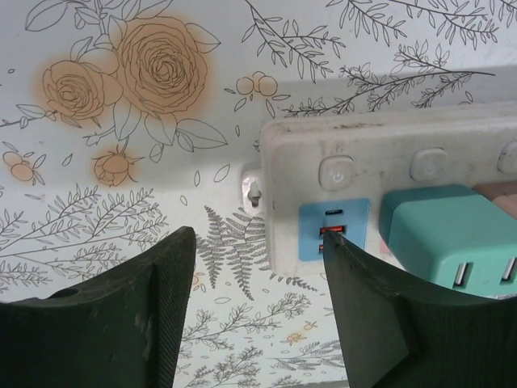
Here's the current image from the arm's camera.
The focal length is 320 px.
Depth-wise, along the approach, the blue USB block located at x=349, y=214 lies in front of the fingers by 0.8 cm.
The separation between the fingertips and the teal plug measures 7.7 cm.
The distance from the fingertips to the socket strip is 9.7 cm.
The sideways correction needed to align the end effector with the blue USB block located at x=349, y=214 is 4.3 cm to the right.
